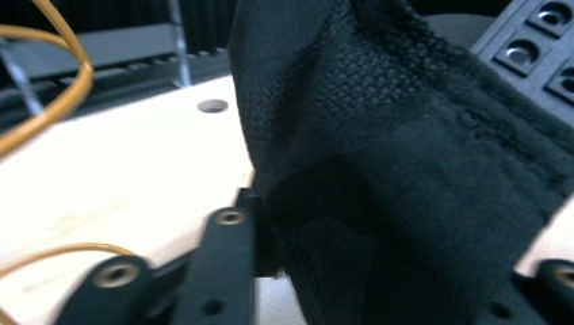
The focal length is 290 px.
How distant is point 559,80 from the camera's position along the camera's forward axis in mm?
70

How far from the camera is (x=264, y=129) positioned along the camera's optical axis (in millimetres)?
81

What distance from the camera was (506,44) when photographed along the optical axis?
0.075 m

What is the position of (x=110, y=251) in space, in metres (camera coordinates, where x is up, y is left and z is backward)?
(-0.077, 0.155, -0.255)

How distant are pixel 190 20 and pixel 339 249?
7.885 ft

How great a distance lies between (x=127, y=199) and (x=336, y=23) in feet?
1.003

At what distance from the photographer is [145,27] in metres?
1.539

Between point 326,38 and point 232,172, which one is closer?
point 326,38

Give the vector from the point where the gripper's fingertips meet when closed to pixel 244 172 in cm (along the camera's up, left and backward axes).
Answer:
(-0.4, 6.1, -23.9)

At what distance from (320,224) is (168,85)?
2.035 meters

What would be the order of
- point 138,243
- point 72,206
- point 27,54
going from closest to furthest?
point 138,243, point 72,206, point 27,54

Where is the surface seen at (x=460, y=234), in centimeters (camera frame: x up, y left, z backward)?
(-1.3, -3.1, -5.2)

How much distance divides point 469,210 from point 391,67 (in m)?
0.033

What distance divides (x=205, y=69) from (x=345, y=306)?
2.249m

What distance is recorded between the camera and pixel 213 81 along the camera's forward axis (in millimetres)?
549

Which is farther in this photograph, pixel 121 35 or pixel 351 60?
pixel 121 35

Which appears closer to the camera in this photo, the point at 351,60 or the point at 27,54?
the point at 351,60

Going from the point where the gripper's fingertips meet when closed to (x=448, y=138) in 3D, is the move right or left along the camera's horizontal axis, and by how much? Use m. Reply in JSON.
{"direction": "right", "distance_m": 0.022}

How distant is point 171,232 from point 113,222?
0.059 m

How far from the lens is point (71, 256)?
0.820 feet

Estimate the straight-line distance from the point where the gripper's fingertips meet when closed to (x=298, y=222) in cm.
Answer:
4.1

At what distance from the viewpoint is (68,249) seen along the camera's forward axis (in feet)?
0.832

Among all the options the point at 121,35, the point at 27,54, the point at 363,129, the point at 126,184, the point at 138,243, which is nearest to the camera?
the point at 363,129

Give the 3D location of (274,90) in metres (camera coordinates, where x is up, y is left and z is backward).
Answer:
(0.019, 0.003, -0.078)

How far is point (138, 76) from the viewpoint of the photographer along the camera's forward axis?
6.419 feet

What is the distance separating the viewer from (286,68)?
0.076 meters

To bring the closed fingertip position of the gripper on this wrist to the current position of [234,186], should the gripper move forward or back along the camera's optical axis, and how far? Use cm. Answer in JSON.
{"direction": "forward", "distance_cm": 21.9}
